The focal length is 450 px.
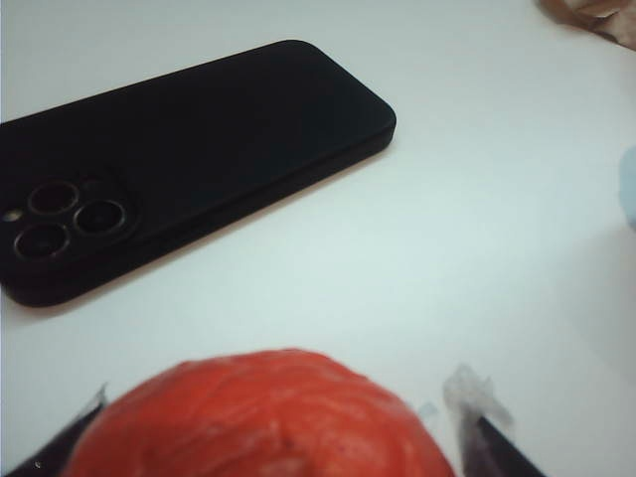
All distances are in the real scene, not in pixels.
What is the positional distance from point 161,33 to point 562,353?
9.43 inches

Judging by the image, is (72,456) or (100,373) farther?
(100,373)

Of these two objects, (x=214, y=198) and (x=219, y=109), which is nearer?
(x=214, y=198)

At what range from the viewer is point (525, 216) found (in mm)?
187

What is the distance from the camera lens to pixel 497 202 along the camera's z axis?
0.623ft

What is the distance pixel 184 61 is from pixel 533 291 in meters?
0.193

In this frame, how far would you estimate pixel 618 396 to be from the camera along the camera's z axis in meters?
0.142

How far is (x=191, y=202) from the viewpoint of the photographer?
0.515 feet

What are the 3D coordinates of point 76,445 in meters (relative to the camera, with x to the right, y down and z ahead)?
(-0.044, 0.036, 0.080)

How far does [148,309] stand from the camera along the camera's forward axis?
143 mm

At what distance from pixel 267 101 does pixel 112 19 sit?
11.8 centimetres

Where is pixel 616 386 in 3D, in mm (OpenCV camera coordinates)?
(92, 47, 144)

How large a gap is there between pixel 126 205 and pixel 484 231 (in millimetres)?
133

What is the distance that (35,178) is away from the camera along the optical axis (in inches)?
6.10

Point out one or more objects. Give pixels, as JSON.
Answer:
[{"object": "orange", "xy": [269, 417]}]

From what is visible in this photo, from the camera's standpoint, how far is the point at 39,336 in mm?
134

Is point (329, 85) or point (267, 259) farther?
point (329, 85)

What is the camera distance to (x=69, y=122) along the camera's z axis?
0.174 m
